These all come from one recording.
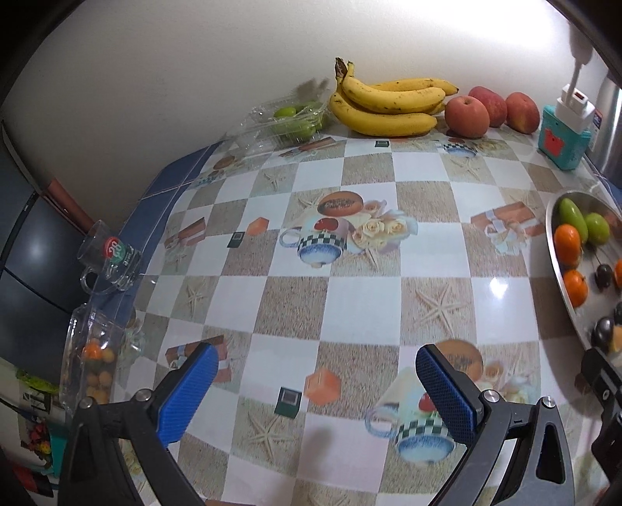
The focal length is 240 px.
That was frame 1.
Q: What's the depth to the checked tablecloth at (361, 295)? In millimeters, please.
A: ~207 millimetres
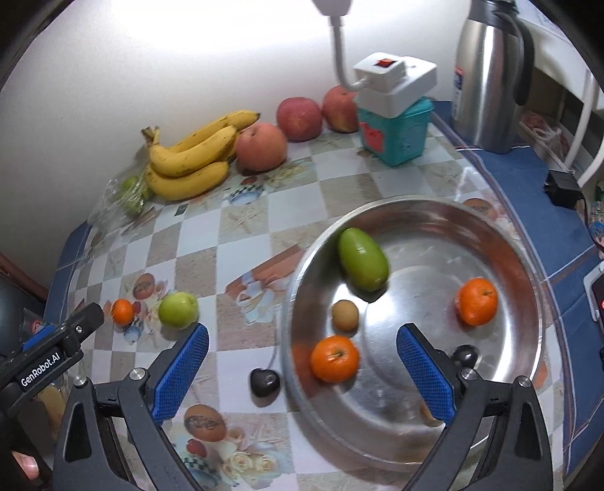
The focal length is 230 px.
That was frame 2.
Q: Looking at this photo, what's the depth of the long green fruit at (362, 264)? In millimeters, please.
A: ~181 millimetres
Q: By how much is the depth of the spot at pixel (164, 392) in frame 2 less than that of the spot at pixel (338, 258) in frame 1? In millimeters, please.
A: 173 millimetres
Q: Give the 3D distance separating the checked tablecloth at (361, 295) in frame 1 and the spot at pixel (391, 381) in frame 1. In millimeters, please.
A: ~79 millimetres
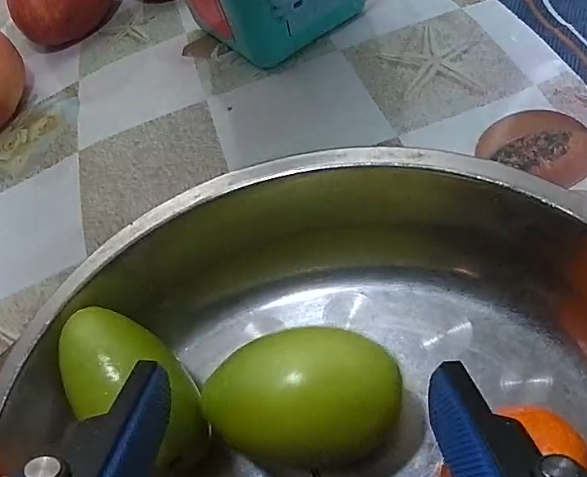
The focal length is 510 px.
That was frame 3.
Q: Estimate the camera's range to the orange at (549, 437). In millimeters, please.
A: ~102 millimetres
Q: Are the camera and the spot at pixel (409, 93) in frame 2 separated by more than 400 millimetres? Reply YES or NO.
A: NO
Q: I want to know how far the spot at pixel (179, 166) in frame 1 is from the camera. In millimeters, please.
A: ~523 millimetres
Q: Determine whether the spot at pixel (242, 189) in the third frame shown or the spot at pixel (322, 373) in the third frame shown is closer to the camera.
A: the spot at pixel (322, 373) in the third frame shown
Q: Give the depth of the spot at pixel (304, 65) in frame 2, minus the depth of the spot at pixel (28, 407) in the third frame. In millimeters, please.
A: 154 millimetres
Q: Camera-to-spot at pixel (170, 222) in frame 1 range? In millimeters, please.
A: ~369 millimetres
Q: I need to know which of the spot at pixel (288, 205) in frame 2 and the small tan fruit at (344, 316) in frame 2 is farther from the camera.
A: the spot at pixel (288, 205) in frame 2
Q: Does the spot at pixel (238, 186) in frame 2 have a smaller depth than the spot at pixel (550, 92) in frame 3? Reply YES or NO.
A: NO
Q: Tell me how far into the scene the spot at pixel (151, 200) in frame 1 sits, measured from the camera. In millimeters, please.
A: ~479 millimetres
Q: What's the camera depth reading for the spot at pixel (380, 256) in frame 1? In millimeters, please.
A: ~221 millimetres
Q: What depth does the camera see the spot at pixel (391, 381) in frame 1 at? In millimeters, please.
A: ~165 millimetres
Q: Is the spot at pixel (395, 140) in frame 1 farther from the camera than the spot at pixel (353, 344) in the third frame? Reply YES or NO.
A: YES
